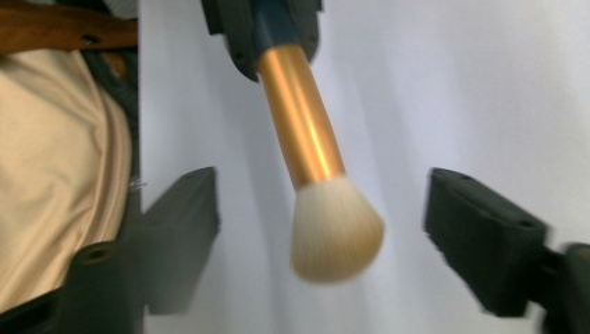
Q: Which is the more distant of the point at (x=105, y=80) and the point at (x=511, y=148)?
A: the point at (x=105, y=80)
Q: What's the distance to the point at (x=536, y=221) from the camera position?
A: 6.3 cm
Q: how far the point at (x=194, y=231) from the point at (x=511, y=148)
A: 18.9 cm
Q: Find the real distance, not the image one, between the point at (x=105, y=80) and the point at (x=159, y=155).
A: 13.7 cm
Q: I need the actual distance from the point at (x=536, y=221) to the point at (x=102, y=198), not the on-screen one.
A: 25.7 cm
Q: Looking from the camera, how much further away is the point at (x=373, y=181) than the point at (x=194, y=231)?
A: 10.4 cm
